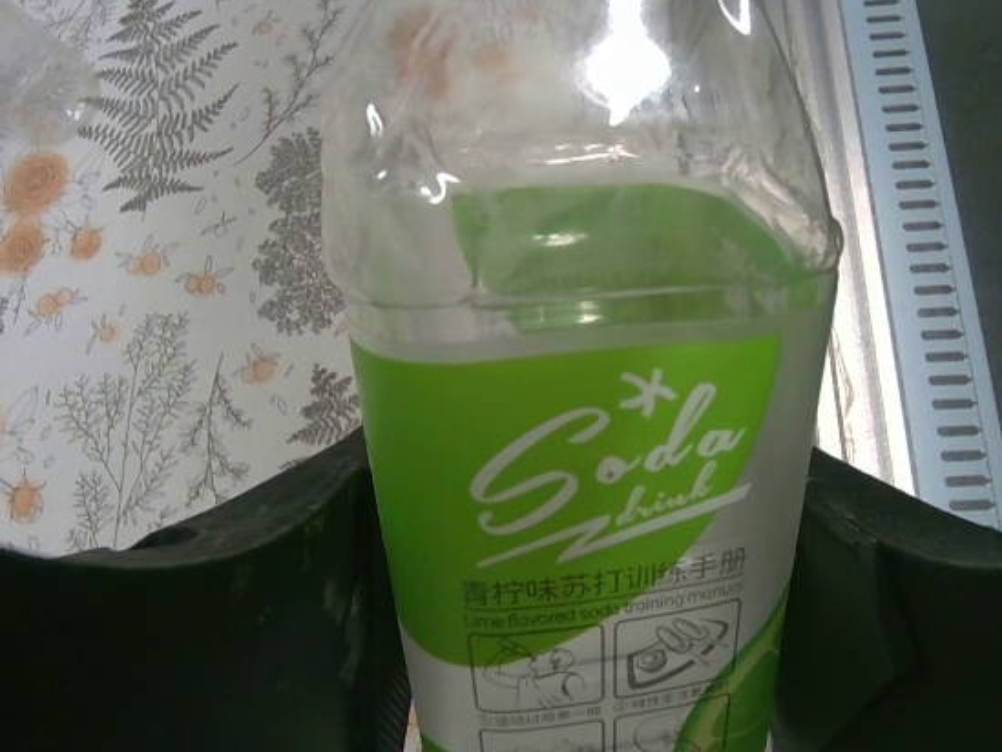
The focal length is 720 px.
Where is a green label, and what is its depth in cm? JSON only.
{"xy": [537, 470], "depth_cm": 7.1}
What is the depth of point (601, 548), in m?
0.07
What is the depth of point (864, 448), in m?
0.32
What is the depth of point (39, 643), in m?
0.04
